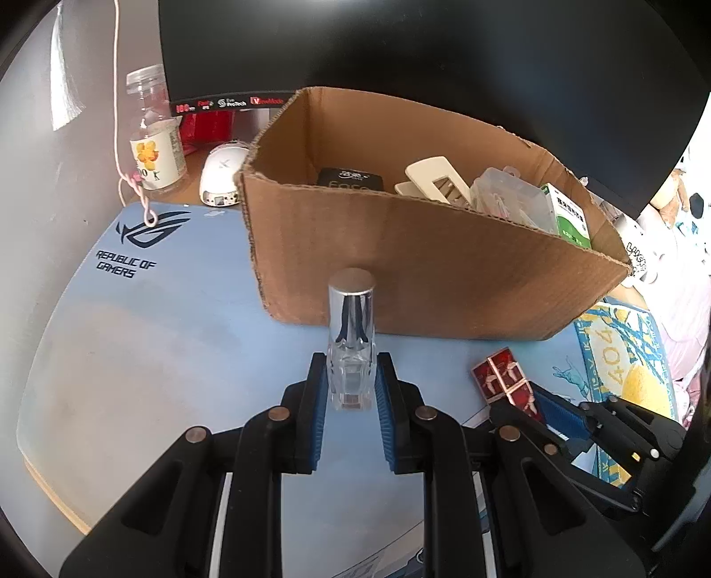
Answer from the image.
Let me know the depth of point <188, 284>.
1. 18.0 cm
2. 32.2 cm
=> 1. 18.0 cm
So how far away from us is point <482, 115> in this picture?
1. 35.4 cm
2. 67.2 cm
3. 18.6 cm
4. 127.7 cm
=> 3. 18.6 cm
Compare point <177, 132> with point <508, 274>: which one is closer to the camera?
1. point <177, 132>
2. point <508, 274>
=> 2. point <508, 274>
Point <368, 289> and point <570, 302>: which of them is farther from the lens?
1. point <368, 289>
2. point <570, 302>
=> 2. point <570, 302>
